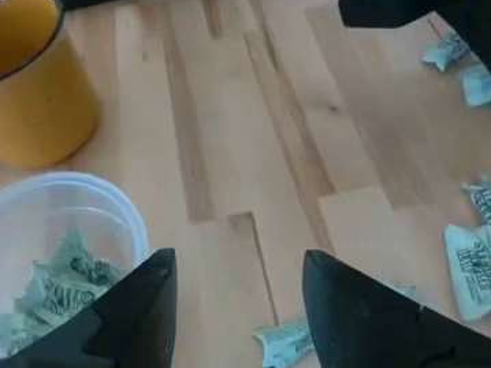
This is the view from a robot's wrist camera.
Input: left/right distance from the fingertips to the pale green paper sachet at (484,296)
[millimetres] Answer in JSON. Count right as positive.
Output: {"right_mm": 143}
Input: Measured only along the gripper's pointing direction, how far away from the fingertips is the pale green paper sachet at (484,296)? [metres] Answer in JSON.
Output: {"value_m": 0.108}
